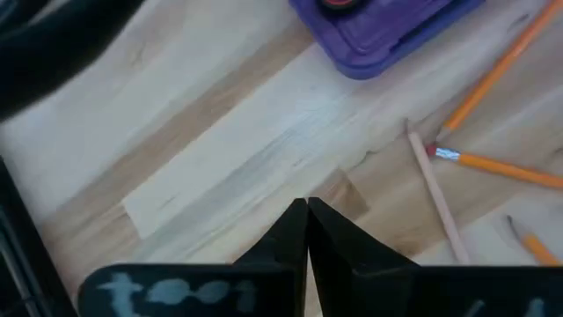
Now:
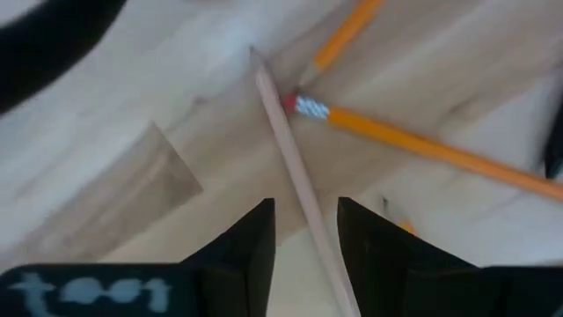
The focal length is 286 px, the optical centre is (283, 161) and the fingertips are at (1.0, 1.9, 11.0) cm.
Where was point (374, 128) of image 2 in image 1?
[495, 165]
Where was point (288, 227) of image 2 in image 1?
[431, 240]
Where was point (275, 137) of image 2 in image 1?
[422, 173]
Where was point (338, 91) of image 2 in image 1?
[463, 143]
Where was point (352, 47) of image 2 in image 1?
[471, 116]
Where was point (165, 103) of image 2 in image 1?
[347, 155]
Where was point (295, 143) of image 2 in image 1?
[435, 177]
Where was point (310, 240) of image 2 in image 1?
[449, 249]
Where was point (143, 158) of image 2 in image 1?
[330, 189]
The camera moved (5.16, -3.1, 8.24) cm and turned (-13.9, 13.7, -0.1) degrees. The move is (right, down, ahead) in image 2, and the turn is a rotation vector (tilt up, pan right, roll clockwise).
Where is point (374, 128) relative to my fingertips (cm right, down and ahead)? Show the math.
Match in image 1: (495, 165)
Lens distortion: small, but the parallax is too slight for a reliable depth
Estimated depth ≈ 12.9 cm
Right of the camera = (x − centre x) × depth ÷ focal length = (374 − 283) × 12.9 ÷ 286 = 4.1 cm
Down from the camera = (y − centre y) × depth ÷ focal length = (128 − 161) × 12.9 ÷ 286 = -1.5 cm
Offset = (right, down, depth) − fingertips = (4.1, -1.5, 12.9) − (1.0, 1.9, 11.0) = (3.1, -3.4, 1.9) cm
Between the fingers? no
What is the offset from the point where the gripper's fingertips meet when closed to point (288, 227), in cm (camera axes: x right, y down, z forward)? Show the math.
Match in image 1: (431, 240)
Lens distortion: small
Corrected for the turn = (431, 240) rotated by (13.9, -13.7, 0.1) degrees = (349, 165)
Shift in y = 165 − 227 = -62 px
Pixels from centre = 165 − 161 = 4 px
Depth = (focal length × move down − pixels from centre × move ahead) ÷ shift = (286 × (-3.1) − 4 × 8.24) ÷ (-62) = (-886.6 − 32.96) ÷ (-62) = -919.56 ÷ (-62) = 14.8 cm
Right of the camera = (x − centre x) × depth ÷ focal length = (288 − 283) × 14.8 ÷ 286 = 0.3 cm
Down from the camera = (y − centre y) × depth ÷ focal length = (227 − 161) × 14.8 ÷ 286 = 3.4 cm
Offset = (right, down, depth) − fingertips = (0.3, 3.4, 14.8) − (1.0, 1.9, 11.0) = (-0.7, 1.5, 3.8) cm
Between the fingers? no
